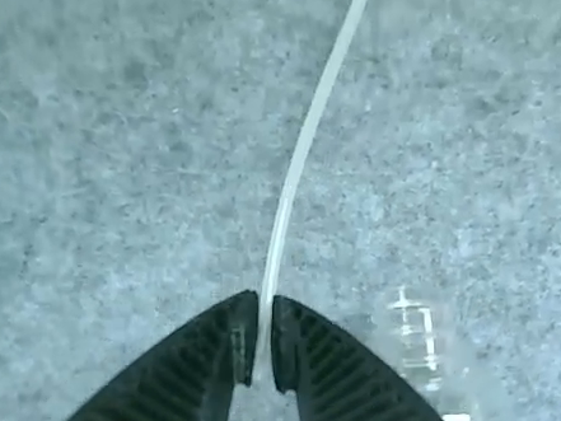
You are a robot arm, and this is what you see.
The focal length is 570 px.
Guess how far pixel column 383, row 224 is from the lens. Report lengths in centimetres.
14.6 cm
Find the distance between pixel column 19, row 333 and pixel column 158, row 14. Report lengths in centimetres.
8.9 cm
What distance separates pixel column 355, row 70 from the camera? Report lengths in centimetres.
13.9 cm
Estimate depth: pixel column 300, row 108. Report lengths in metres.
0.141 m
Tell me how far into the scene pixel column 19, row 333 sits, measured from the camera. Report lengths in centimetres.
15.3 cm
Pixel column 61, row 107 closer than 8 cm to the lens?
no
